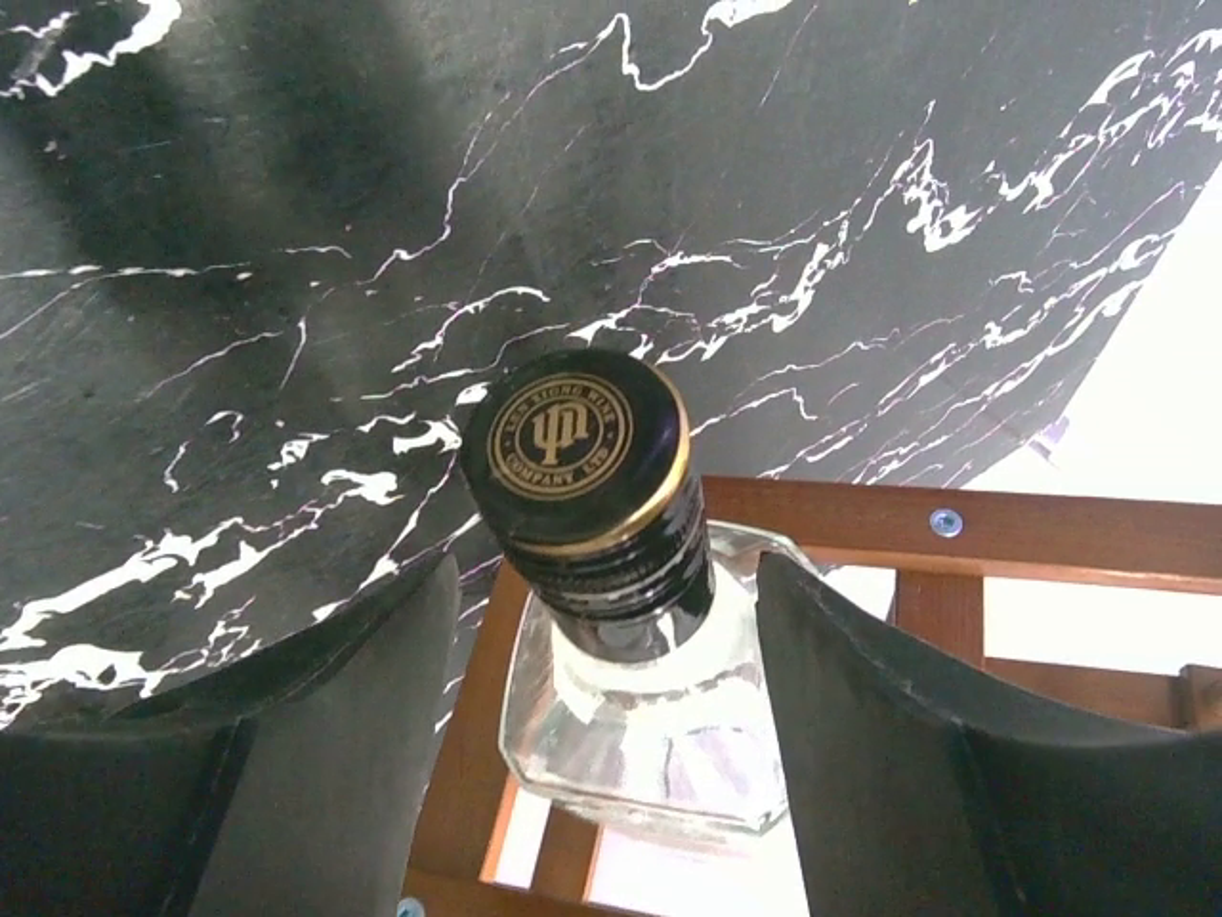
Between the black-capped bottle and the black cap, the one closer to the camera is the black cap.
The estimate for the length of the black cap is 0.04 metres.
